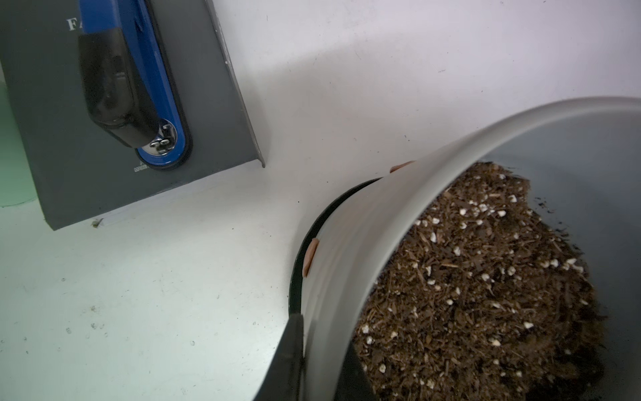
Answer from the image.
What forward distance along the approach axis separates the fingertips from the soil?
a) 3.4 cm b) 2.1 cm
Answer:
b)
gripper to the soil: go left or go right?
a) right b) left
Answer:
a)
